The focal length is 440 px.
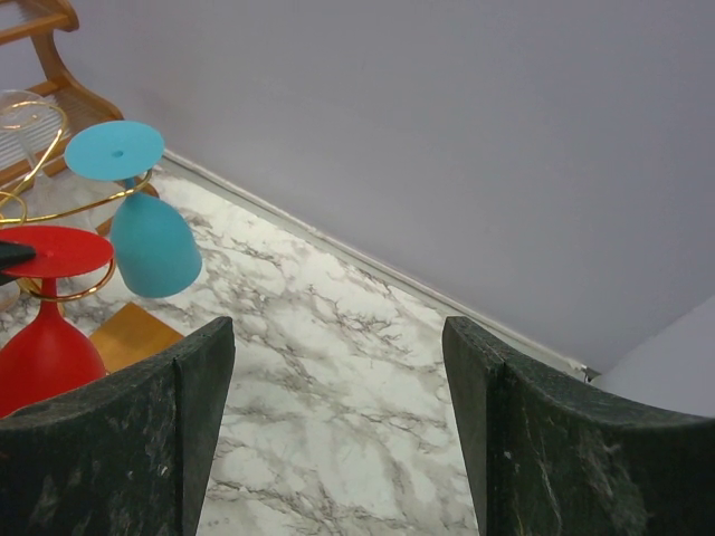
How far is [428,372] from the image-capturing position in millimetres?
683

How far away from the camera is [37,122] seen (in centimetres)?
38.0

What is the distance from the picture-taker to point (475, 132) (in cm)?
56.4

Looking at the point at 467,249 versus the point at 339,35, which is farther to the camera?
the point at 467,249

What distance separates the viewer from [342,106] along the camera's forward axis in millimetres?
628

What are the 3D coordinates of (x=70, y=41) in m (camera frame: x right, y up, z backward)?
(-0.526, 0.416, -0.792)

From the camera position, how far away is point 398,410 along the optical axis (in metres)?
0.64

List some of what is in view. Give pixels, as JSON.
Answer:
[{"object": "blue wine glass", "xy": [151, 239]}, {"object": "clear glass", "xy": [22, 123]}]

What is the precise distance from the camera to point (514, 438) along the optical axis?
0.286 ft

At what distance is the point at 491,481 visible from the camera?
10.2 cm

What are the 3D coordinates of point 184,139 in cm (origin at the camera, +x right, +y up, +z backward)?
(-33.1, 24.9, -83.0)

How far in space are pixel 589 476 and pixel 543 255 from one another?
2.068 feet

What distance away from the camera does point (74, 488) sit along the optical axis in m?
0.06

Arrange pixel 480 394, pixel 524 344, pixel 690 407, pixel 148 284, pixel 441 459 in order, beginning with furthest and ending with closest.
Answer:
pixel 524 344
pixel 441 459
pixel 690 407
pixel 148 284
pixel 480 394

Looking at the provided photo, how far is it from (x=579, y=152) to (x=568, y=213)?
90mm

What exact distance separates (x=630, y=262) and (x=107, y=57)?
91.5 cm

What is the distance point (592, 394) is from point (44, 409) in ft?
0.32

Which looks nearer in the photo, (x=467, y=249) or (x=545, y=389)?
(x=545, y=389)
